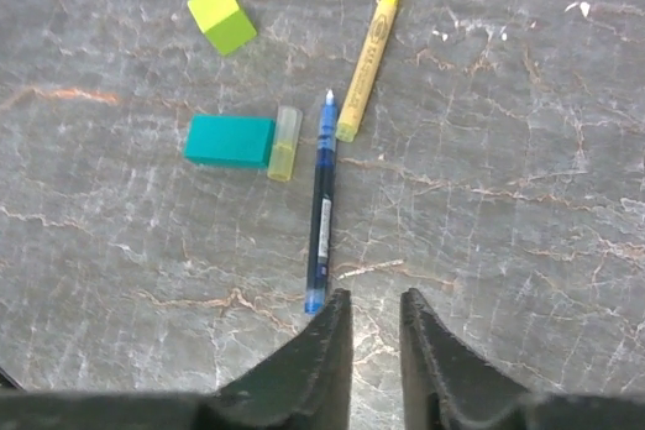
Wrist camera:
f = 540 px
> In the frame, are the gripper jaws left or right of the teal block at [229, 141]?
right
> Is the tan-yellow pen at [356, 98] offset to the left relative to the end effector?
yes
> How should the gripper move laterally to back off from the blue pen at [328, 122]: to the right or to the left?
right
